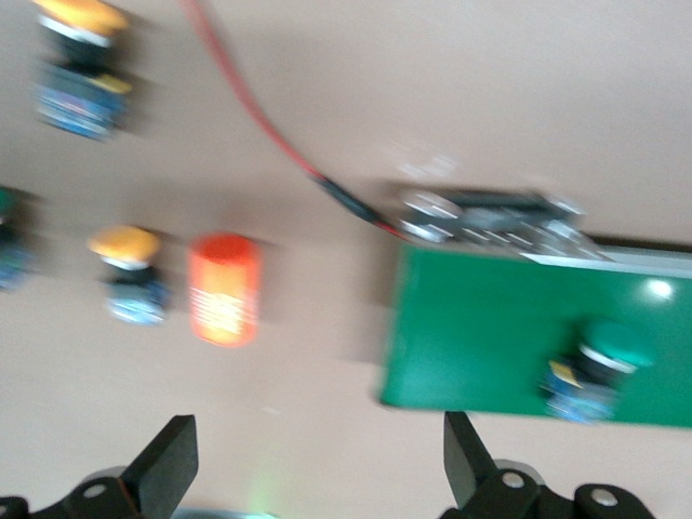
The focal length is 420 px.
Operator: For the fingertips to meet the orange cylinder at (224, 260), what sideways, vertical and forward/back shift is required? Measure in m. No need to be exact. Answer in a sentence.
Robot: The fingertips need to go 0.08 m left, 0.05 m up and 0.15 m forward.
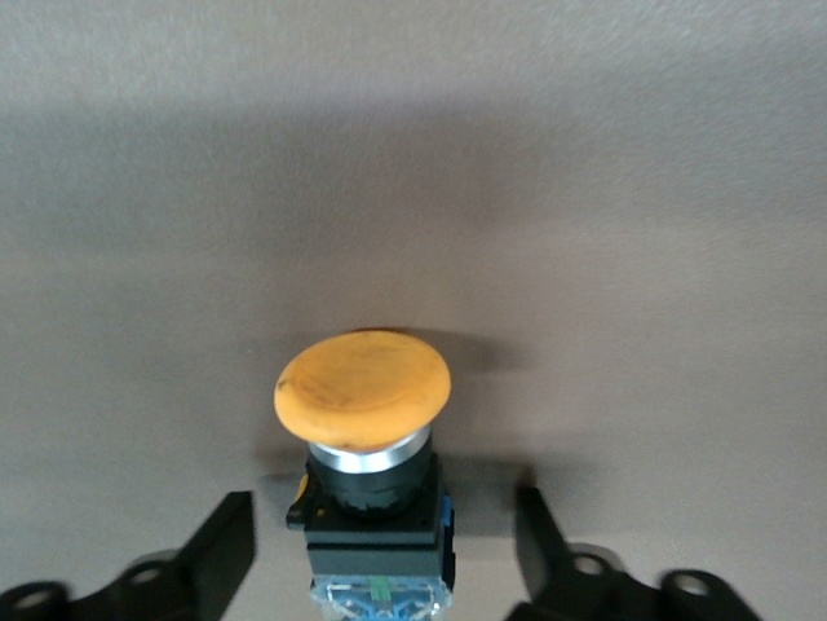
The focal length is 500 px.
Operator: For the fingertips to meet the yellow button at (363, 388), what sideways, vertical and forward/back shift is required? Measure in m. No need to be exact. Answer in a sentence.
Robot: The fingertips need to go 0.00 m left, 0.05 m up and 0.05 m back.
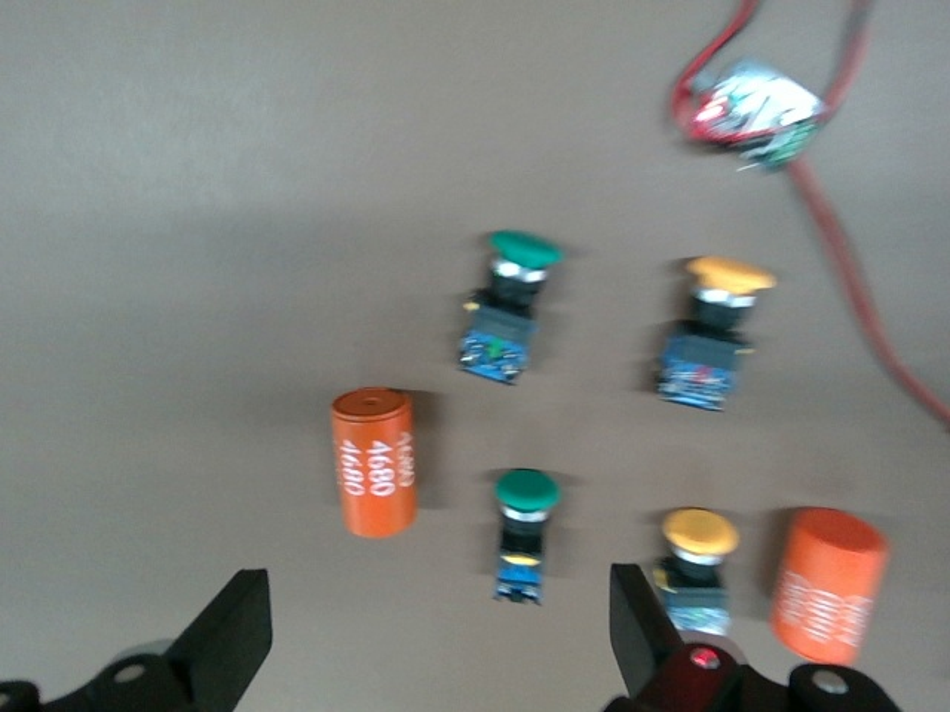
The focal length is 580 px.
Operator: For the fingertips to meet the orange cylinder at (371, 416), what sideways, vertical and forward/back shift is required? Measure in m. No need to be exact. Answer in a sentence.
Robot: The fingertips need to go 0.05 m left, 0.02 m up and 0.16 m forward.
